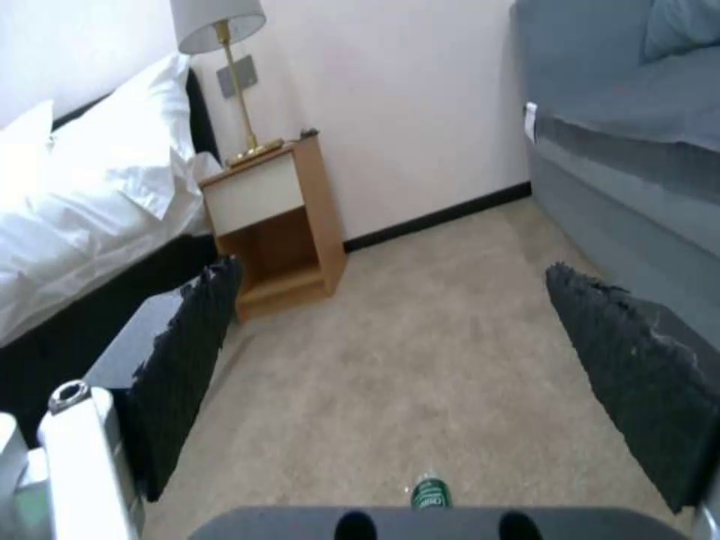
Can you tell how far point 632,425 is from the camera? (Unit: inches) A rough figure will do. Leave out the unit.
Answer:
3
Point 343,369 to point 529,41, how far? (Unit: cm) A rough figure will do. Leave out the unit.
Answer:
108
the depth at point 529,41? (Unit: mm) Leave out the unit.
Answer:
1278
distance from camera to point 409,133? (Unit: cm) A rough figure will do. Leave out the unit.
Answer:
155
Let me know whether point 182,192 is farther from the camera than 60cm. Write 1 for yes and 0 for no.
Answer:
1
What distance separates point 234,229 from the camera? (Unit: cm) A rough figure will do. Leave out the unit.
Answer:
136
